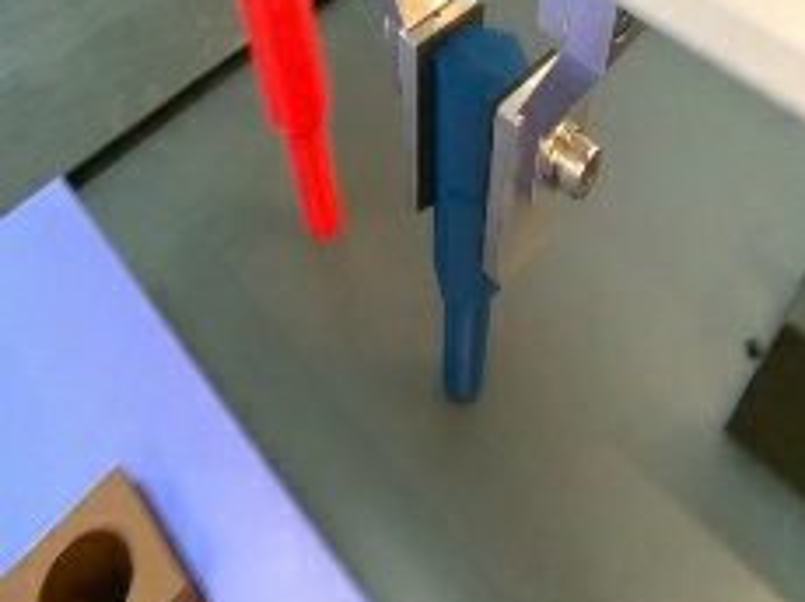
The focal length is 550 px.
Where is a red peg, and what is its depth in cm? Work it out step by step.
Position in the image: (288, 68)
Endpoints: (257, 72), (323, 60)
Apparent span = √((323 − 257)² + (72 − 60)²) = 67 px
Actual span ≈ 2.3 cm
Depth = focal length × actual span / apparent span = 550 × 2.3 / 67 = 18.9 cm
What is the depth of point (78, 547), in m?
0.118
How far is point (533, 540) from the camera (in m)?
0.175
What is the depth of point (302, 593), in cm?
11.8
